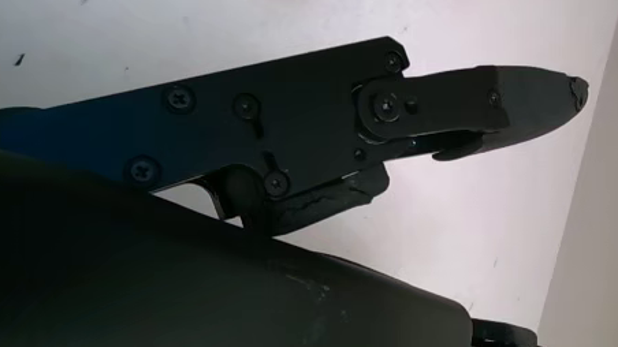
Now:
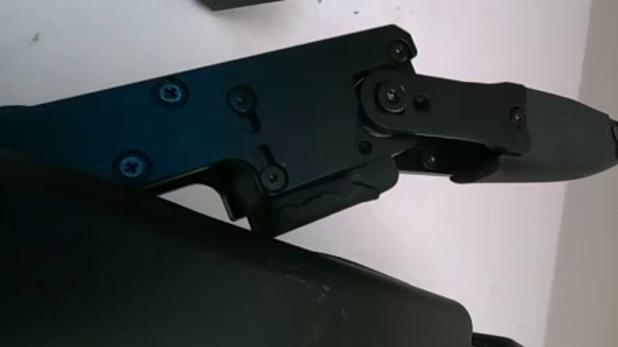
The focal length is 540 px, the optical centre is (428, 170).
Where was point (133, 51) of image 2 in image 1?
[172, 13]
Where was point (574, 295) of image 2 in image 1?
[575, 276]
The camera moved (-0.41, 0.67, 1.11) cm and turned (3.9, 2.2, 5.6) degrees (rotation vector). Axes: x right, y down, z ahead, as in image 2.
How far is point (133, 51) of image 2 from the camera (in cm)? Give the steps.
In image 1: (172, 13)
Lens distortion: small
With the camera's turn undone = (172, 13) rotated by (-3.9, -2.2, -5.6) degrees = (138, 76)
Parallax in y = 76 - 51 = 25 px
Pixels from centre = 76 - 170 = -94 px
Depth = (focal length * move down - pixels from centre * move ahead) / parallax = (540 * 0.67 - (-94) * 1.11) / 25 = (361.8 - (-104.34)) / 25 = 466.14 / 25 = 18.6 cm
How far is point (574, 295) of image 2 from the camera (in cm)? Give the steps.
In image 1: (575, 276)
Lens distortion: small
With the camera's turn undone = (575, 276) rotated by (-3.9, -2.2, -5.6) degrees = (566, 299)
Parallax in x = 566 - 574 = -8 px, too small to triangulate
Estimated depth: about 48.5 cm
